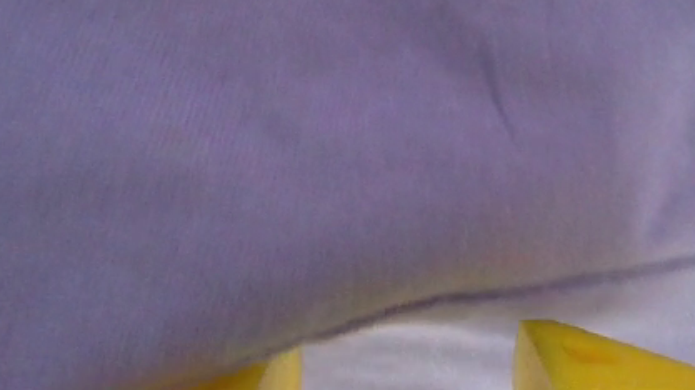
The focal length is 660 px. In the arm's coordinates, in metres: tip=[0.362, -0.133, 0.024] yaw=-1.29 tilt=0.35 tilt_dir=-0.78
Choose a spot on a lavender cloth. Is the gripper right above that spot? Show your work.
Lavender cloth: pixel (289, 27)
Going straight down, the gripper lands at: (397, 294)
Gap right in the picture ≈ -0.013 m
Gap up in the picture ≈ 0.041 m
Picture right, in the arm's axes = (cos(yaw), sin(yaw)) = (cos(-1.29), sin(-1.29)) = (0.277, -0.961)
Picture up, in the arm's axes = (-sin(yaw), cos(yaw)) = (0.961, 0.277)
Move = gap right × picture right + gap up × picture up = -0.013 × (0.277, -0.961) + 0.041 × (0.961, 0.277) = (0.036, 0.024) m
Goal = tip + move = (0.362, -0.133) + (0.036, 0.024) = (0.398, -0.109) m
Length of the move = √(0.036² + 0.024²) = 0.043 m
Lined up (within 0.02 m)? 0.043 ≥ 0.02, so no
